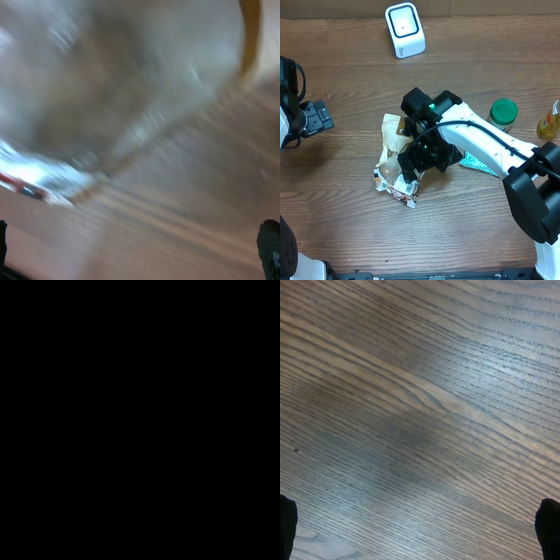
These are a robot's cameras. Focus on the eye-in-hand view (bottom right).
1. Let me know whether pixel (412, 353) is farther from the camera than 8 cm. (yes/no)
yes
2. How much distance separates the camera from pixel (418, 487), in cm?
21.2 cm
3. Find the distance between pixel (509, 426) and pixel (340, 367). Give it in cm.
14.0 cm
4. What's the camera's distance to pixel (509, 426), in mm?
201 mm
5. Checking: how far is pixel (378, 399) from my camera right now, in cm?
19.8 cm
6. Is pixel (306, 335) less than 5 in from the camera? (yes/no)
no
